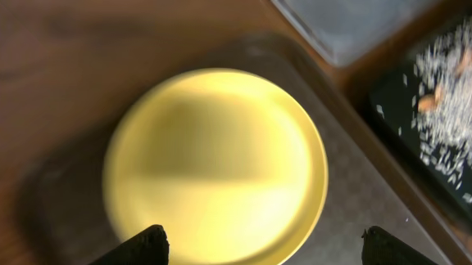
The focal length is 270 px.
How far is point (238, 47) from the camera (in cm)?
28.1
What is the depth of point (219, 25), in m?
0.288
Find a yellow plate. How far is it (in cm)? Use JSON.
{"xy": [215, 172], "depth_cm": 24.5}
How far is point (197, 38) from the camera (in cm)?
28.3
